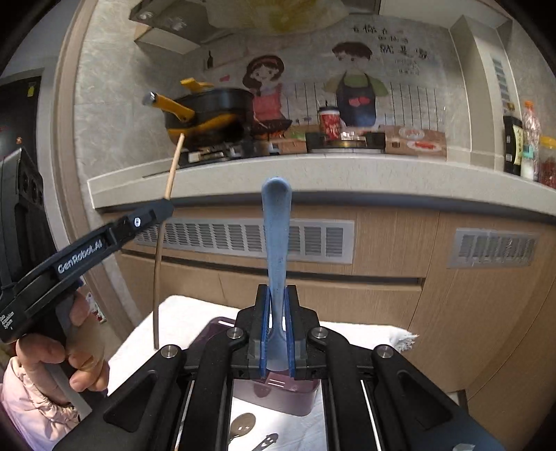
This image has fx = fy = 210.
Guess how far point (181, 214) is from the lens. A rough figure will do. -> 44 centimetres
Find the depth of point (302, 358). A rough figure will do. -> 7 centimetres
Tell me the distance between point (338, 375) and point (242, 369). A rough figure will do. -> 3 centimetres
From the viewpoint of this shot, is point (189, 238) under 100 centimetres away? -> yep
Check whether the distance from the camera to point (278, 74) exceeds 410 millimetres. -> yep
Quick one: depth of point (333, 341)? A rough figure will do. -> 7 centimetres
